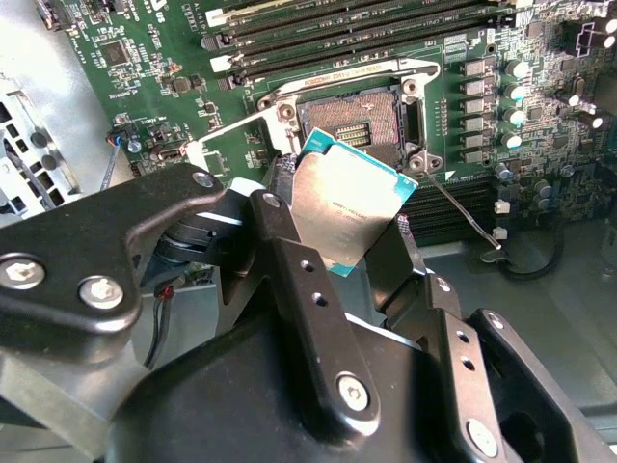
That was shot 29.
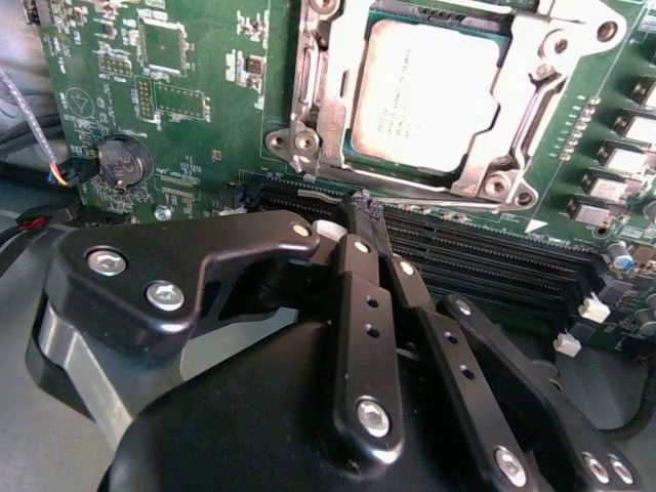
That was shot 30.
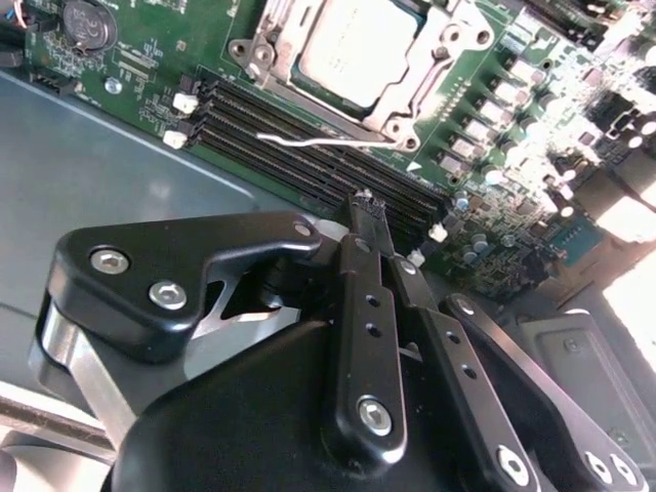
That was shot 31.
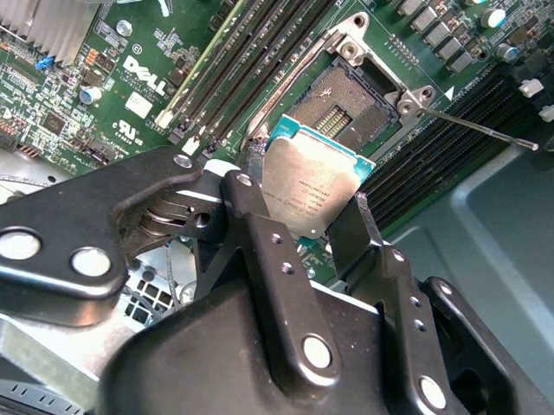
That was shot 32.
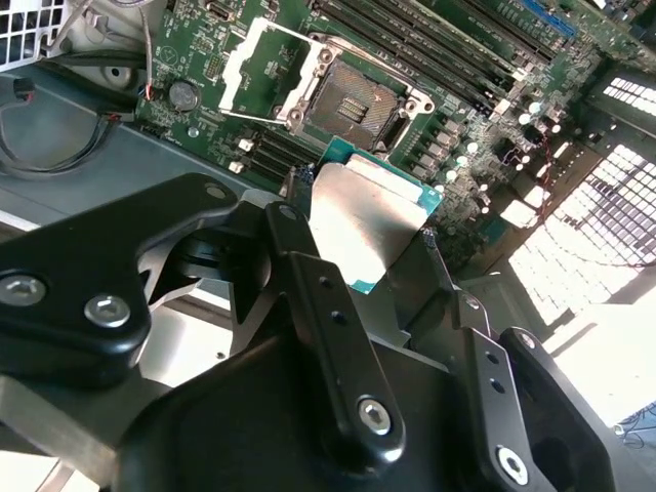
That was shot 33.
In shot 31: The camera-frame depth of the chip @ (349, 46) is 6.9 in.
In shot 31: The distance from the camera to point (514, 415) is 3.8 in.
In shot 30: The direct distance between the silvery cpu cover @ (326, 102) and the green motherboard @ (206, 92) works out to 1.9 in.
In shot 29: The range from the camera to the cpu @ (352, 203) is 5.8 in.
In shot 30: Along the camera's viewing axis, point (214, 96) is 6.0 in out.
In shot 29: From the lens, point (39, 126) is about 9.8 in away.
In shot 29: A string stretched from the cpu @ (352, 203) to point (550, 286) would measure 6.0 in.
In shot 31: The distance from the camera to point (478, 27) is 6.7 in.
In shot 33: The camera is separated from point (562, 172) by 12.1 in.
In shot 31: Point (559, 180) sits 8.3 in from the camera.
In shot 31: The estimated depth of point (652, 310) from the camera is 7.0 in.
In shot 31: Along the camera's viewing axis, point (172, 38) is 7.4 in out.
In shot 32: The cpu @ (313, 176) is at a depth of 5.6 in.
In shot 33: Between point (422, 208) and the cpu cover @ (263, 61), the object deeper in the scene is the cpu cover @ (263, 61).
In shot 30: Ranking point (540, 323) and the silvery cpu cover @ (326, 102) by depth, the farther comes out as point (540, 323).
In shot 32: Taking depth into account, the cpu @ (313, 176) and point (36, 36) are 6.4 in apart.
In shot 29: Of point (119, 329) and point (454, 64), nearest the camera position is point (119, 329).
